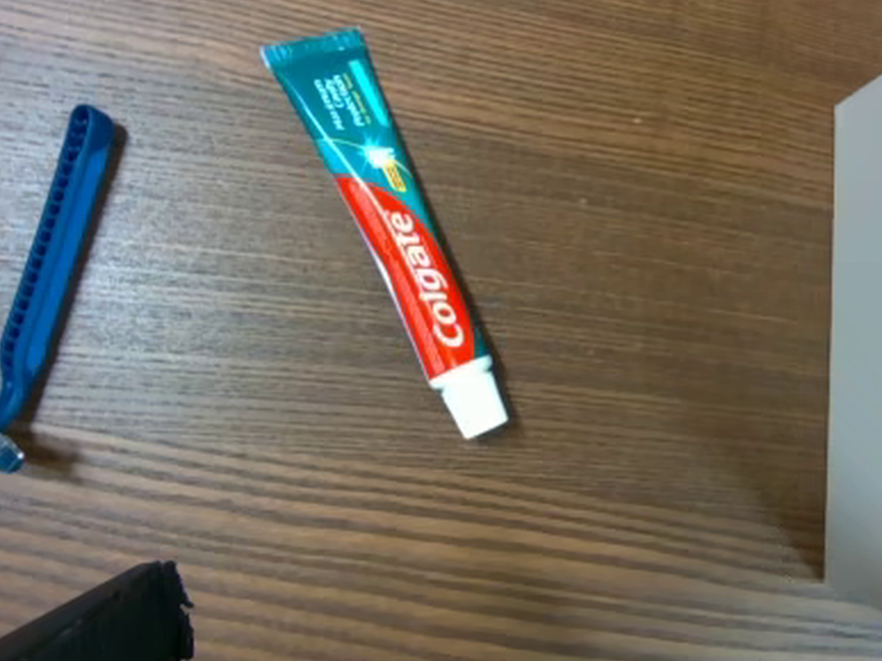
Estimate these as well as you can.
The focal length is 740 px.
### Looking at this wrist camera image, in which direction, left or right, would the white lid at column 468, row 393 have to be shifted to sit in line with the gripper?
right

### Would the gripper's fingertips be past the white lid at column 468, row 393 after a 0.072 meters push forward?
No

